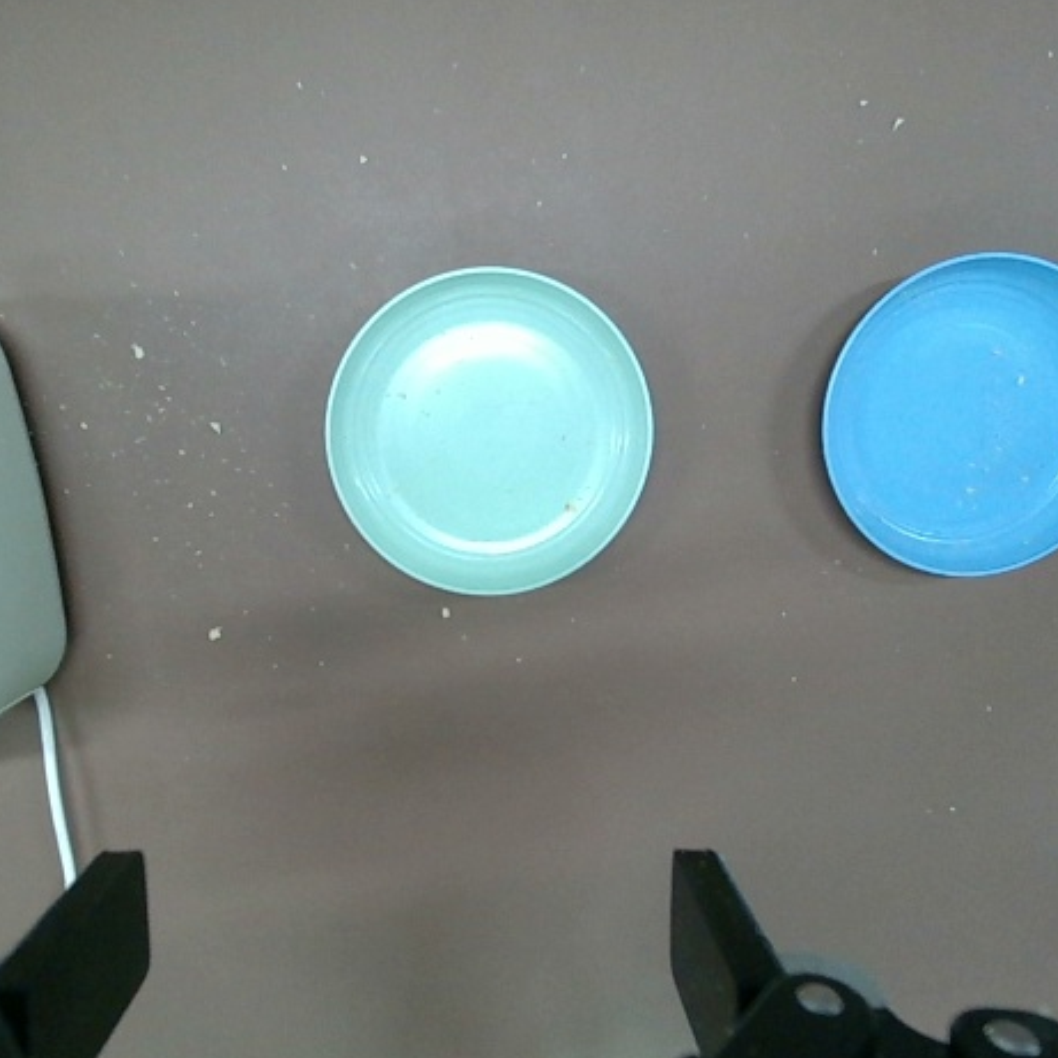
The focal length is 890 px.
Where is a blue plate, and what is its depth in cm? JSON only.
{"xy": [983, 386], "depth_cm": 55.2}
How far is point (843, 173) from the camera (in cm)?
53.8
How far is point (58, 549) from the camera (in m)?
0.568
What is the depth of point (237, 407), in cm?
55.6
